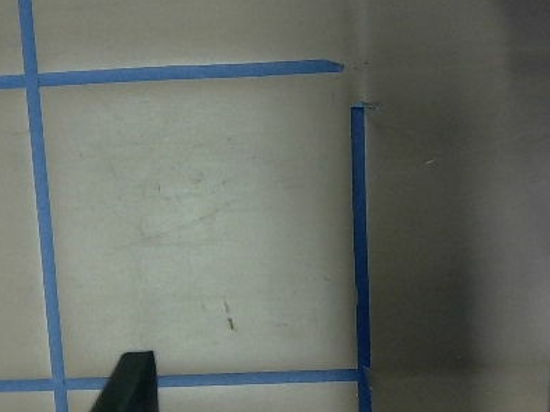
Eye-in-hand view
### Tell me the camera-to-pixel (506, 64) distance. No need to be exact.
approx. 46 cm

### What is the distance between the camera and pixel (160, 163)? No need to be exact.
approx. 48 cm

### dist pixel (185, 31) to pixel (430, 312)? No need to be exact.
approx. 28 cm

